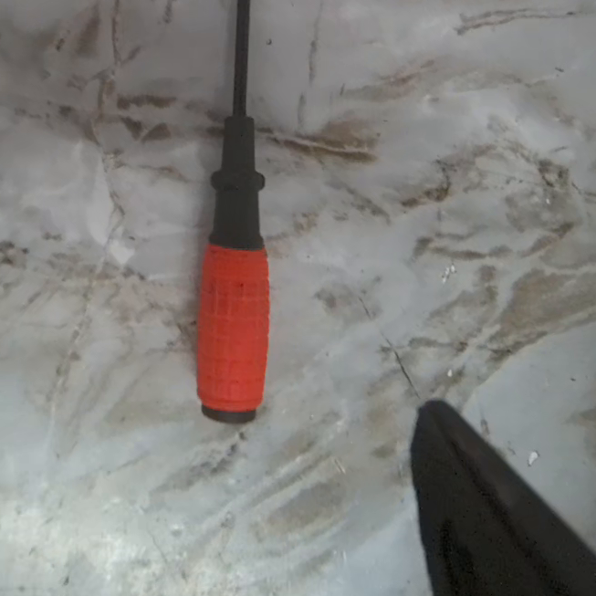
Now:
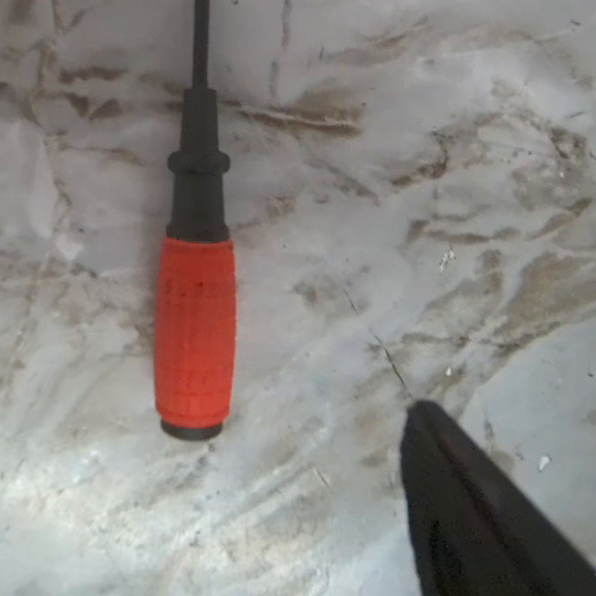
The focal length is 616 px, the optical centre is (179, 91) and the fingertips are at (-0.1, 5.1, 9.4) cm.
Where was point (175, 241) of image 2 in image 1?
[217, 247]
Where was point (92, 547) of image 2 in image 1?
[135, 524]
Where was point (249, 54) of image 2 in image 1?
[280, 88]
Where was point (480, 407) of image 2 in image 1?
[477, 406]
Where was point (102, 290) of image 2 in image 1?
[149, 292]
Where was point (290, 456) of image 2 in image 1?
[311, 446]
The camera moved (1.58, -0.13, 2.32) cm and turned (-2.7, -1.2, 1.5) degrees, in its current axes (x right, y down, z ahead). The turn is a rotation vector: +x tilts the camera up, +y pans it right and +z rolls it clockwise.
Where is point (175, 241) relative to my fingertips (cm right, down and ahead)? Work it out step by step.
Match in image 1: (217, 247)
Lens distortion: small
Without the rotation = (217, 247) rotated by (2.7, 1.2, -1.5) degrees = (233, 215)
Disparity in x = 233 - 175 = 58 px
Pixels from centre = 233 - 179 = 54 px
Depth = (focal length · move right - pixels from centre · move ahead) / disparity = (616 · 1.58 - 54 · 2.32) / 58 = (973.28 - 125.28) / 58 = 848 / 58 = 14.6 cm
Right of the camera ≈ -0.1 cm
Down from the camera ≈ 3.3 cm
Offset = (right, down, depth) - fingertips = (-0.1, 3.3, 14.6) - (-0.1, 5.1, 9.4) = (0.0, -1.8, 5.2) cm
Would the fingertips close on that exact spot? no
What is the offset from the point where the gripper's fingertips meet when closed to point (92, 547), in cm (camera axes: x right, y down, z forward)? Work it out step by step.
Match in image 1: (135, 524)
Lens distortion: small
Without the rotation = (135, 524) rotated by (2.7, 1.2, -1.5) degrees = (160, 482)
Disparity in x = 160 - 92 = 68 px
Pixels from centre = 160 - 179 = -19 px
Depth = (focal length · move right - pixels from centre · move ahead) / disparity = (616 · 1.58 - (-19) · 2.32) / 68 = (973.28 - (-44.08)) / 68 = 1017.36 / 68 = 15.0 cm
Right of the camera ≈ -2.1 cm
Down from the camera ≈ 10.4 cm
Offset = (right, down, depth) - fingertips = (-2.1, 10.4, 15.0) - (-0.1, 5.1, 9.4) = (-2.0, 5.3, 5.6) cm
Would the fingertips close on that exact spot? no
